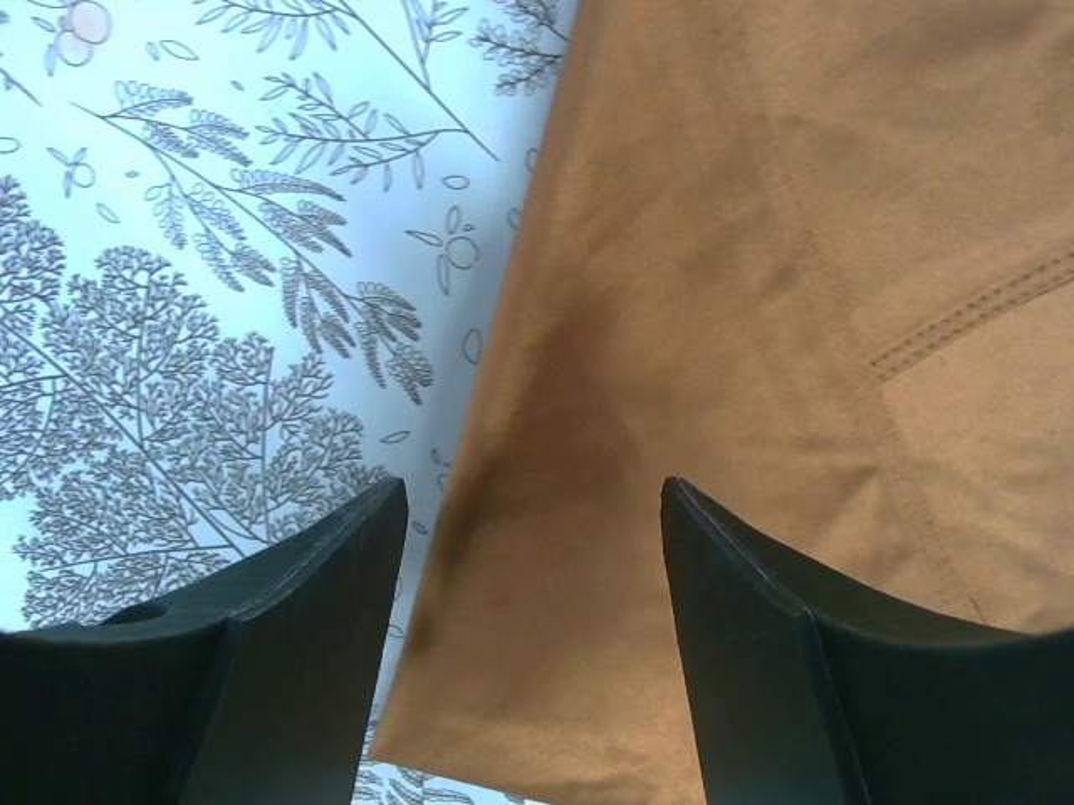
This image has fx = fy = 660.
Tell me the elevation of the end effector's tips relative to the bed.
About 2.9 centimeters

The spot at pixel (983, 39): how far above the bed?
About 1.7 centimeters

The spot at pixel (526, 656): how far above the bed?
About 1.5 centimeters

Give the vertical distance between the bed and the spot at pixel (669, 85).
About 2.0 centimeters

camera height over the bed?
About 17.5 centimeters

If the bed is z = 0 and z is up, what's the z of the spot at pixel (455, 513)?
About 1.7 centimeters

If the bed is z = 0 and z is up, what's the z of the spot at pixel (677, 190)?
About 1.6 centimeters

